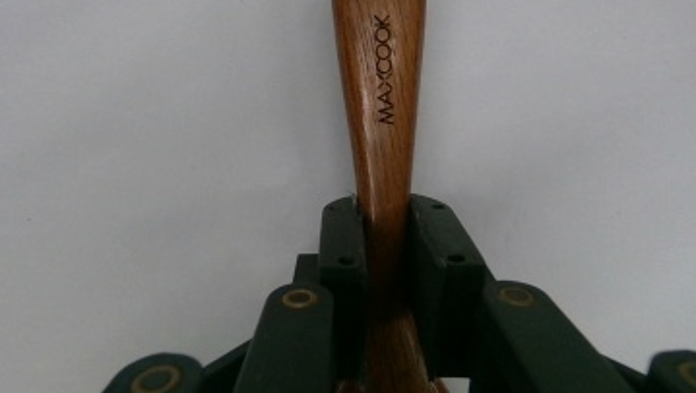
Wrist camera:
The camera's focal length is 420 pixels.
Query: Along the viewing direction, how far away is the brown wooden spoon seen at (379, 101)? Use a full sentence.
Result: The depth of the brown wooden spoon seen at (379, 101) is 8.8 centimeters.
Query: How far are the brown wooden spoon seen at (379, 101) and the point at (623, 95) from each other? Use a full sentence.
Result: In the real scene, the brown wooden spoon seen at (379, 101) and the point at (623, 95) are separated by 8.6 centimeters, point to point.
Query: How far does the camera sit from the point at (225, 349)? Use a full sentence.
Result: Measured from the camera, the point at (225, 349) is 11.0 centimeters away.
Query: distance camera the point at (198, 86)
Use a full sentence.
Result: From the lens, the point at (198, 86) is about 11.8 centimeters away.
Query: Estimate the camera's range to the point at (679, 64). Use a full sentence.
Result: The image puts the point at (679, 64) at a depth of 13.0 centimeters.
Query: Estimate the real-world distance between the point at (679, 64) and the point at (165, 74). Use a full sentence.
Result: In the real scene, the point at (679, 64) and the point at (165, 74) are separated by 15.3 centimeters, point to point.
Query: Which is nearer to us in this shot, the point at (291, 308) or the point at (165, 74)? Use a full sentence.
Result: Of the point at (165, 74) and the point at (291, 308), the one nearer the lens is the point at (291, 308).
